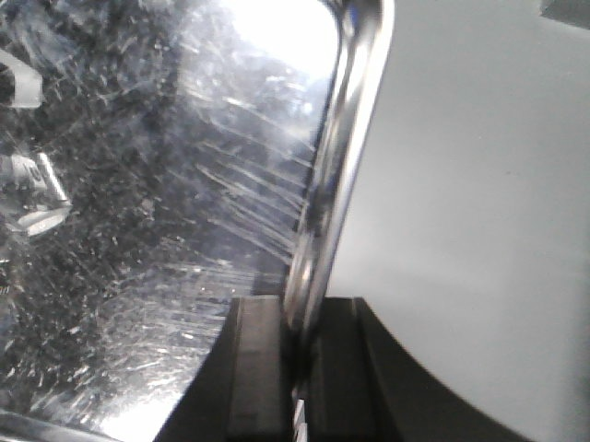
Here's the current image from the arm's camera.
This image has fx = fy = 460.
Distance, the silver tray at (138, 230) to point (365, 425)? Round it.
About 11 cm

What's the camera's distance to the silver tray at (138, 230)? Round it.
About 16 cm

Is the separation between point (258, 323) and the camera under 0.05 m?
No

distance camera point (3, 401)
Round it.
About 16 cm

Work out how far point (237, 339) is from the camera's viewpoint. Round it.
About 10 cm

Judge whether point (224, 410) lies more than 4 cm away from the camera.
Yes

